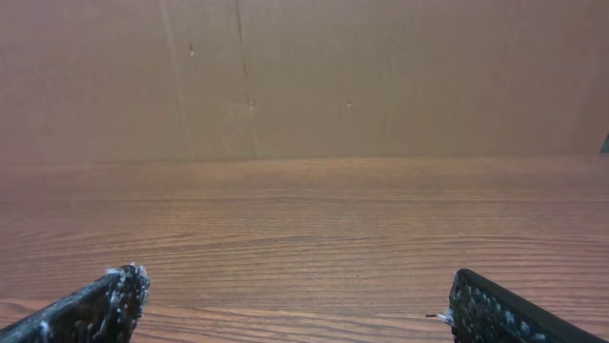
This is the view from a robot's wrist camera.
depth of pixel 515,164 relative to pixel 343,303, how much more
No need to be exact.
25 centimeters
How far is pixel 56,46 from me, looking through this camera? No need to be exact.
60 centimeters
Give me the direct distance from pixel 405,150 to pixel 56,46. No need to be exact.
72 centimeters
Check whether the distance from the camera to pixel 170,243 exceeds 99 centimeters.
No
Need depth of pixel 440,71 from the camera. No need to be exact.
55 centimeters
